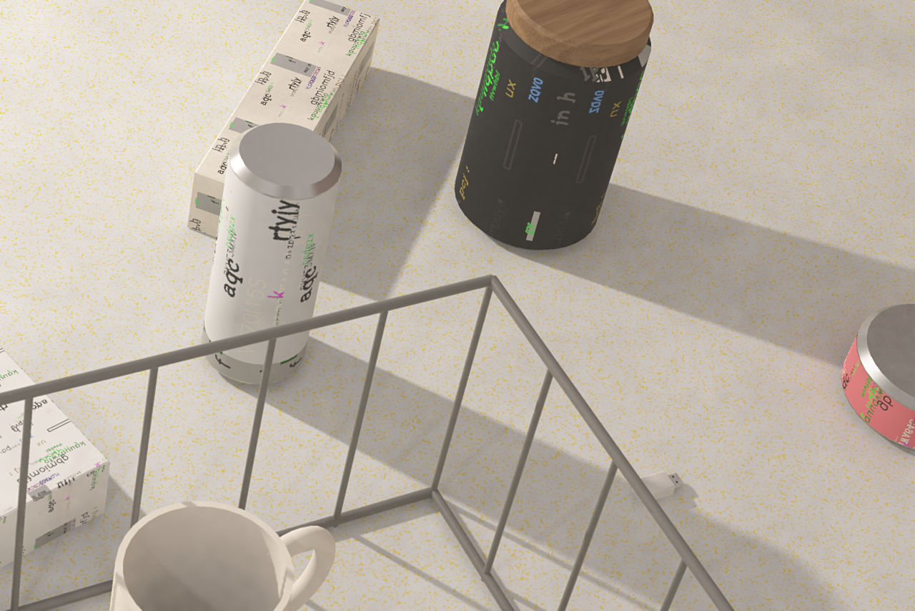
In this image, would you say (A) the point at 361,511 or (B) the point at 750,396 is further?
(B) the point at 750,396

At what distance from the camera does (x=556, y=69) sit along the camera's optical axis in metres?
1.075

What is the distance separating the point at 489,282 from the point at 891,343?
0.963 feet

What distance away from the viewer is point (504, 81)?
109.7 centimetres

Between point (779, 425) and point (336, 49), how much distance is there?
0.330 meters

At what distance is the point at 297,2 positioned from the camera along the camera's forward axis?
1.287 meters

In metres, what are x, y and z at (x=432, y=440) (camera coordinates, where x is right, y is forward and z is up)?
(-0.012, 1.050, -0.068)

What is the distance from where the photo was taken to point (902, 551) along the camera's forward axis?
1057 millimetres

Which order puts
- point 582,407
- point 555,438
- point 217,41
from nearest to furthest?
point 582,407
point 555,438
point 217,41

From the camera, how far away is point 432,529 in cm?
100.9

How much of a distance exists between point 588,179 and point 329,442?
0.213 meters

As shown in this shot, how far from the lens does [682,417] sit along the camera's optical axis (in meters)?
1.095

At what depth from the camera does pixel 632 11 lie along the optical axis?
3.584 ft

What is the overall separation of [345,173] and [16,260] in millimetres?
198

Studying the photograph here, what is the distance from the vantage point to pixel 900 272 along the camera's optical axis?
47.72 inches

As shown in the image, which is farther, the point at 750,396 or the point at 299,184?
the point at 750,396

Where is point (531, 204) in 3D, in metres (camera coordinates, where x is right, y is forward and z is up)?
(0.040, 1.134, 0.055)
